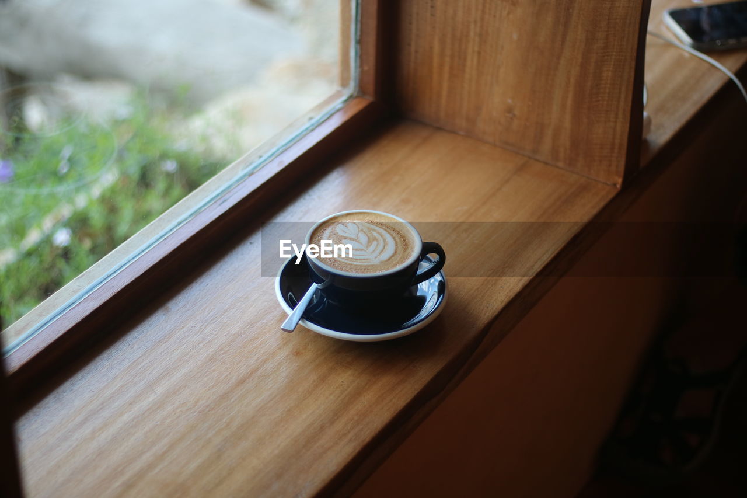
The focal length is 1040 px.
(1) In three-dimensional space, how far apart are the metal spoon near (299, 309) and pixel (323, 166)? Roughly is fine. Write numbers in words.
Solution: twenty-six centimetres
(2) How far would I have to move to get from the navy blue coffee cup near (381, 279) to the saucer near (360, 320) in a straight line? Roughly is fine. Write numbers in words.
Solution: four centimetres
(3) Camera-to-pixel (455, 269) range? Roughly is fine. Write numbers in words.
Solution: ninety-three centimetres
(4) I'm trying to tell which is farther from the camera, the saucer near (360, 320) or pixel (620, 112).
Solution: pixel (620, 112)
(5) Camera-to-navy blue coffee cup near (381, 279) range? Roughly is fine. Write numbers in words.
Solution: eighty-two centimetres
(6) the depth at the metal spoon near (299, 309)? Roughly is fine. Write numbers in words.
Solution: eighty-three centimetres
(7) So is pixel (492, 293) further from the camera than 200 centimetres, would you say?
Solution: no
